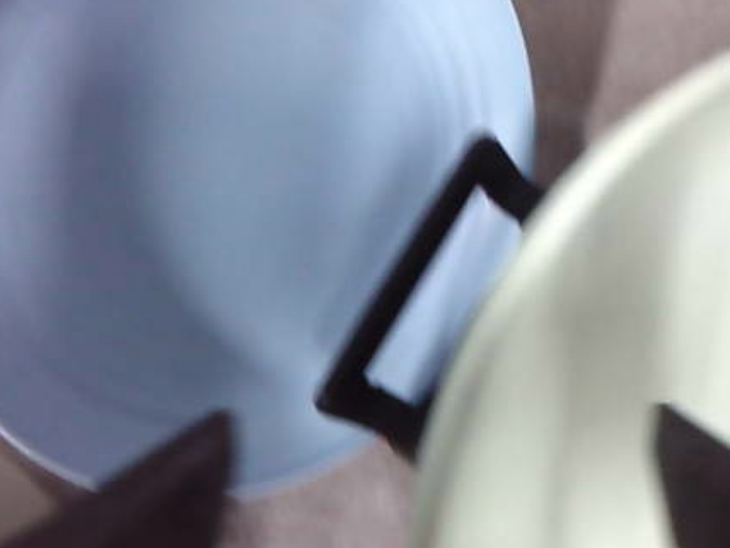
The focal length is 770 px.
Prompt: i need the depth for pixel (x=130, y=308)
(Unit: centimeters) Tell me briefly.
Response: From the lens, pixel (x=130, y=308) is about 24.3 centimeters away.

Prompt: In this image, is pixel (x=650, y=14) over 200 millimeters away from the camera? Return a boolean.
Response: true

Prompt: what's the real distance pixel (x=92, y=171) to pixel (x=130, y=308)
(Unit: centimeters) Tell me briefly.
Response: As the crow flies, pixel (x=92, y=171) to pixel (x=130, y=308) is 4.4 centimeters.

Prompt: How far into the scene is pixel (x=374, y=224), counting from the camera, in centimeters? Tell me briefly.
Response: In camera coordinates, pixel (x=374, y=224) has a depth of 27.8 centimeters.

